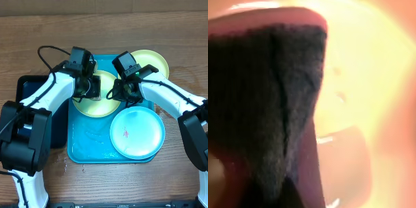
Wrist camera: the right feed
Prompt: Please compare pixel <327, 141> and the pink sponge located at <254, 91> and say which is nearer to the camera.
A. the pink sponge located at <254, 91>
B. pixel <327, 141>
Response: A.

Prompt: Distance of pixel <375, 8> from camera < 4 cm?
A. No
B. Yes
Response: A.

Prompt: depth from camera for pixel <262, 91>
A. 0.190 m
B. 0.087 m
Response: B.

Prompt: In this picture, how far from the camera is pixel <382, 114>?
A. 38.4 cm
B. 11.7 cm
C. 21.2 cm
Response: B.

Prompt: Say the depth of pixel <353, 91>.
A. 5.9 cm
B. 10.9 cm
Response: B.

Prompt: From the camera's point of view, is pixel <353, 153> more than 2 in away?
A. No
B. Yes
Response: B.

